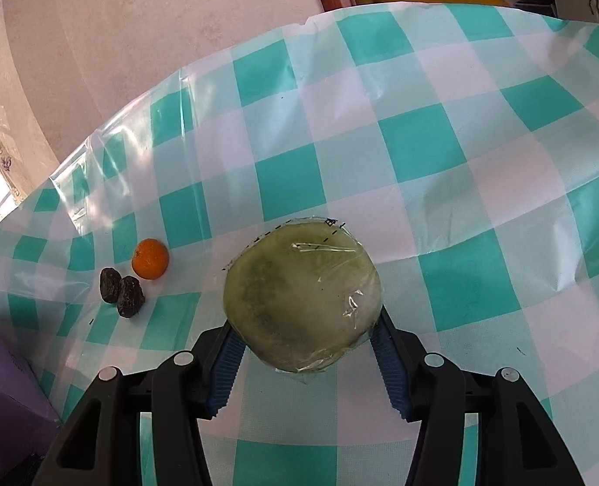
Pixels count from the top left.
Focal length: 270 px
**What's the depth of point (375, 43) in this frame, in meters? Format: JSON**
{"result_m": 0.183}

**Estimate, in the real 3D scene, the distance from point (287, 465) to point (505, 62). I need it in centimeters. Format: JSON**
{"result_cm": 33.3}

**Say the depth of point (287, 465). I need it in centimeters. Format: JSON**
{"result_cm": 10.3}

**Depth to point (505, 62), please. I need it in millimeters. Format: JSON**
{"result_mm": 140}

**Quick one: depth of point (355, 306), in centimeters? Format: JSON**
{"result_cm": 9.7}

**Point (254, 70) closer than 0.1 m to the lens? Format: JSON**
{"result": false}

